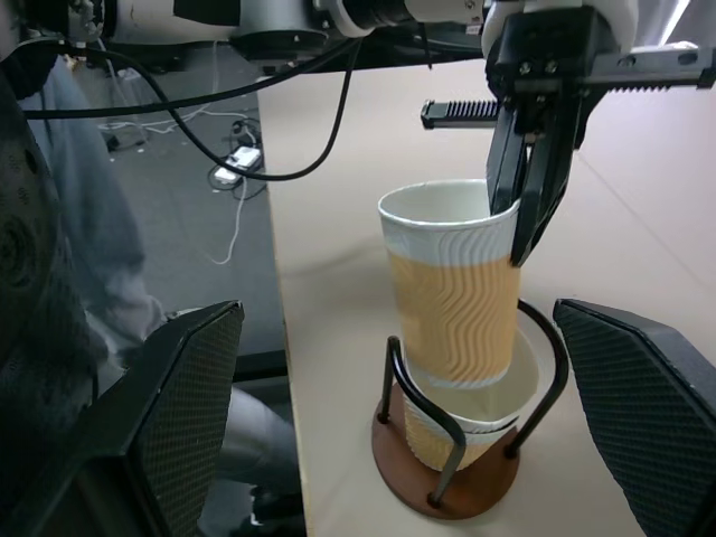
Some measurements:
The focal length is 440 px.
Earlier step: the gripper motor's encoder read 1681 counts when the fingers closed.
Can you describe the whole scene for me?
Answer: A robot gripper is holding the rim of a white paper cup with a tan ribbed sleeve, above or inside another similar cup in a holder with a brown round base and dark metal bars. The holder stands on a pale tabletop, with black gripper fingers at the left and right of the view. On the left, past the table edge, there are cables on a grey floor and part of a person in the background.
camera-to-surface at (674,262) minus camera-to-cup at (453,291)?
Answer: 24.4 centimetres.
Between the surface at (167,368) and the surface at (468,111), how much farther out is the latter?
Answer: 16.4 centimetres.
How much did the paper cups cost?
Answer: I can't tell the price of the cups from this photo.
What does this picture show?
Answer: It shows a robot gripper handling a paper cup at a cup holder on a pale table.
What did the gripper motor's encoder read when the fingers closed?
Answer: It read 1681 counts.
